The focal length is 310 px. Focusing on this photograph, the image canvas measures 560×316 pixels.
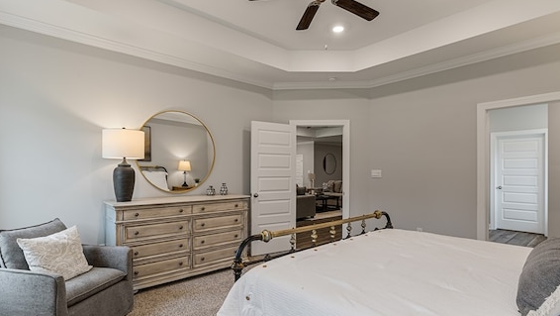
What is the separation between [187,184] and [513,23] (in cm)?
391

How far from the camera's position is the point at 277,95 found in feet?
16.1

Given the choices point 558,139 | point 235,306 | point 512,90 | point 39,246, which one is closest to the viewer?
point 235,306

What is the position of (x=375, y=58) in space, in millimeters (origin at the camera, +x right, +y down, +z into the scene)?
(1262, -1306, 4067)

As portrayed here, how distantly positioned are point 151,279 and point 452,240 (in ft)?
9.25

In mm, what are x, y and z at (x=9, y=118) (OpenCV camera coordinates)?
(-2408, -351, 2721)

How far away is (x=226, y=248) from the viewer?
12.2ft

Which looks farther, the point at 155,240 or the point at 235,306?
the point at 155,240

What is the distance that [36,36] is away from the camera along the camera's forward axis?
2.88m

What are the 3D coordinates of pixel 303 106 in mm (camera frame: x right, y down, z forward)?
(366, -809, 4835)

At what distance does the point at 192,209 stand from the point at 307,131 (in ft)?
23.7

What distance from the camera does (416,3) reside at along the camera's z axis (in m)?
3.04

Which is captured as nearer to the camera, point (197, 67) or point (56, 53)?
point (56, 53)

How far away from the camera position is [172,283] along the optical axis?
3.29m

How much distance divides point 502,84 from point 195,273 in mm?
4125

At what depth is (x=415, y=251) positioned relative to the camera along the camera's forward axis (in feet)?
6.86

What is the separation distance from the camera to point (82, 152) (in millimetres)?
3108

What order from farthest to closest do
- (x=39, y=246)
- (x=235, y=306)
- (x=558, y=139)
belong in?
(x=558, y=139) → (x=39, y=246) → (x=235, y=306)

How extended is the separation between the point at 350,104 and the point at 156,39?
291cm

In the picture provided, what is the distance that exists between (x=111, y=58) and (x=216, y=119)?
1.43m

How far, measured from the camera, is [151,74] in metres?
3.64

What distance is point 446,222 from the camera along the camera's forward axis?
398 centimetres
